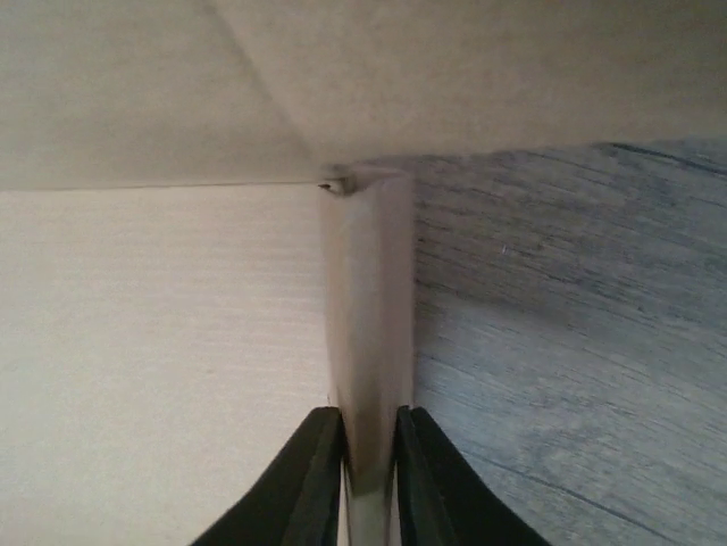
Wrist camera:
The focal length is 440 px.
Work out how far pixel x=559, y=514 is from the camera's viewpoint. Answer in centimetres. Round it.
The camera is 14 cm from pixel x=559, y=514.
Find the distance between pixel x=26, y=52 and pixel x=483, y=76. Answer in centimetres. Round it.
Estimated: 15 cm.
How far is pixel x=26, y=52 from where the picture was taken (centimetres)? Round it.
About 15 cm.
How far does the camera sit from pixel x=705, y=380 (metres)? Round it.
Its depth is about 0.13 m.
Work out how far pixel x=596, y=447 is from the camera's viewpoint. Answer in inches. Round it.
Pixel x=596, y=447 sits about 5 in away.
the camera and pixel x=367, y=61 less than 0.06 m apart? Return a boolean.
false
